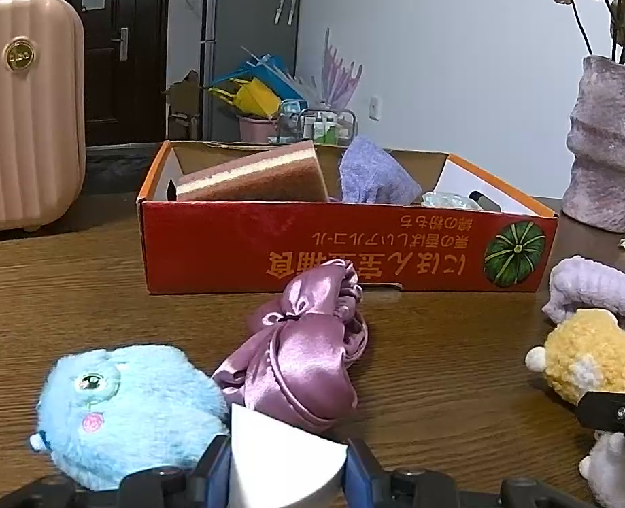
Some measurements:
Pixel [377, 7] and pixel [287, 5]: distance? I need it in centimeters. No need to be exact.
around 111 centimetres
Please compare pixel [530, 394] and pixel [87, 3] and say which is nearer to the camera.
pixel [530, 394]
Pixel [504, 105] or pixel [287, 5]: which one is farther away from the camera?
pixel [287, 5]
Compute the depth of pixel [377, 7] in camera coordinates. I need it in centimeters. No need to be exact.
around 183 centimetres
